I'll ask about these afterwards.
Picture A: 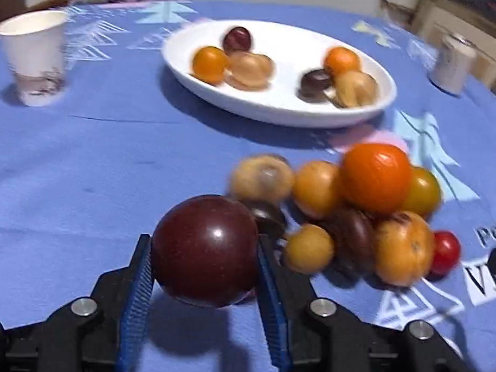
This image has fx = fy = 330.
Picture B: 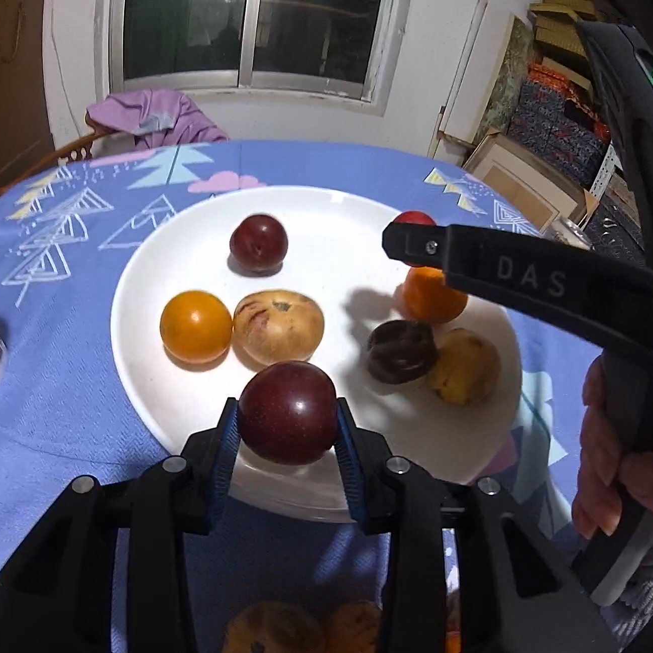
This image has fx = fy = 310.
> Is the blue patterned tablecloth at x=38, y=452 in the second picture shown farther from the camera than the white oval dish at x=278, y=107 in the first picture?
Nope
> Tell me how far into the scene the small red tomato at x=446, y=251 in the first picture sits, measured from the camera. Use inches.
6.5
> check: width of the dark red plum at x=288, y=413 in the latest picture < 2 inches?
Yep
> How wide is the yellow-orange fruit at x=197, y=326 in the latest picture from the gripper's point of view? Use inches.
1.5
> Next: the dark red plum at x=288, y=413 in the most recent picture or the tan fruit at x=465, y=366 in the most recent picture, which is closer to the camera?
dark red plum
